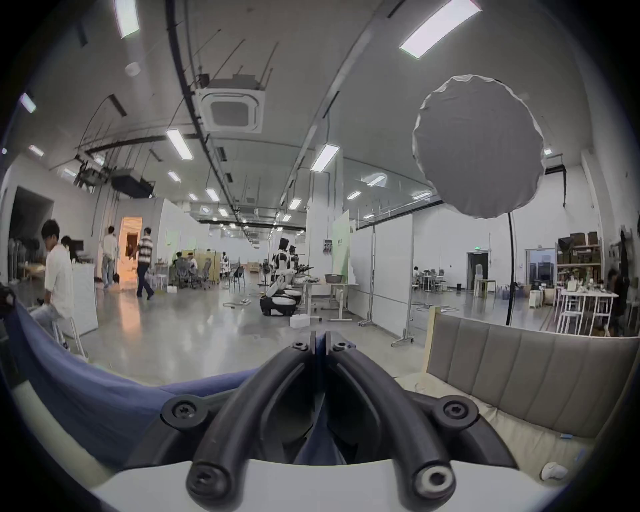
Prompt: Please give distance of the spot at pixel 399,369 from the spot at pixel 182,314. In metres, please. Tell me briefly.
Response: Estimated: 3.63 metres.

Prompt: Which is further into the scene, the spot at pixel 359,324 or the spot at pixel 340,193? Tell me briefly.
Response: I think the spot at pixel 340,193.

Prompt: For the spot at pixel 182,314 and the spot at pixel 399,369, how much farther from the camera is the first in metres? Tell me briefly.
Response: Approximately 1.22 metres.

Prompt: Does the spot at pixel 298,162 fall at a range of less than 12 metres from the camera? True or false?
Response: True

